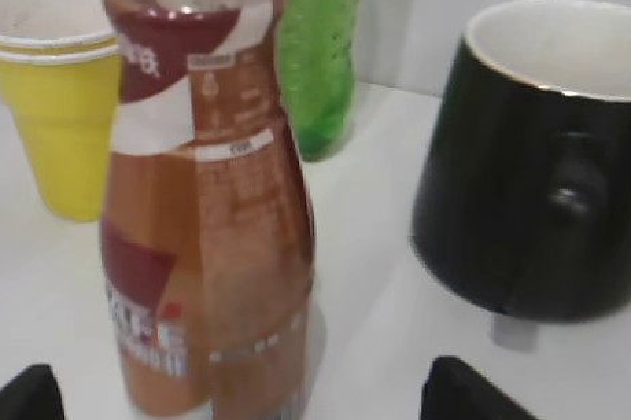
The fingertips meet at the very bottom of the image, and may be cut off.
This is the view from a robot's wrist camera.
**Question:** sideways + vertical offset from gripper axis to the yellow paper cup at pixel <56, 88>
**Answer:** Left: 6.6 centimetres / up: 3.4 centimetres.

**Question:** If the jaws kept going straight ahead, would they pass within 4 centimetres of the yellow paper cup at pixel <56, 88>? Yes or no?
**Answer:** No.

